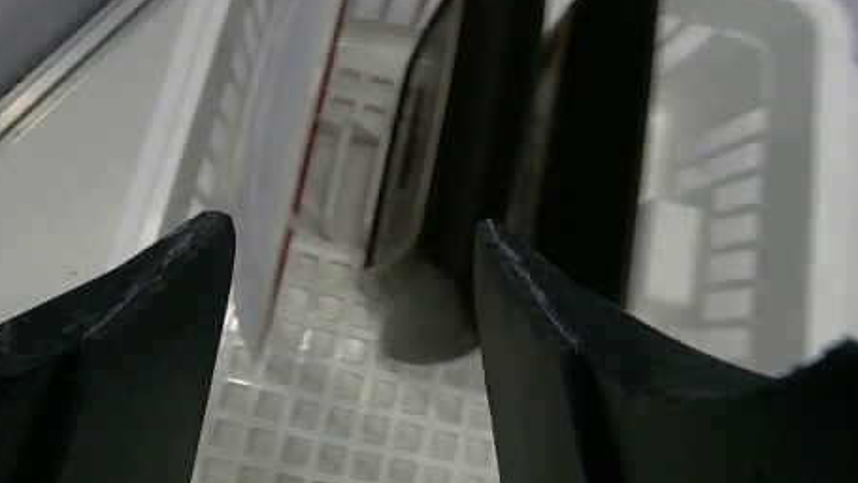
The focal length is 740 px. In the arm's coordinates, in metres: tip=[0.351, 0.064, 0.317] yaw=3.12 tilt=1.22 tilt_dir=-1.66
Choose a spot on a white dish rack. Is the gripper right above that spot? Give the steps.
White dish rack: pixel (355, 449)
Where the gripper would land: (273, 340)
Gap right in the picture ≈ 0.047 m
Gap up in the picture ≈ -0.058 m
Picture right, in the arm's axes = (cos(yaw), sin(yaw)) = (cos(3.12), sin(3.12)) = (-1.000, 0.022)
Picture up, in the arm's axes = (-sin(yaw), cos(yaw)) = (-0.022, -1.000)
Move = gap right · picture right + gap up · picture up = 0.047 · (-1.000, 0.022) + (-0.058) · (-0.022, -1.000) = (-0.046, 0.059) m
Goal = tip + move = (0.351, 0.064) + (-0.046, 0.059) = (0.305, 0.123) m
Distance to move = √((-0.046)² + 0.059²) = 0.075 m
Lined up (within 0.02 m)? 0.075 ≥ 0.02, so no
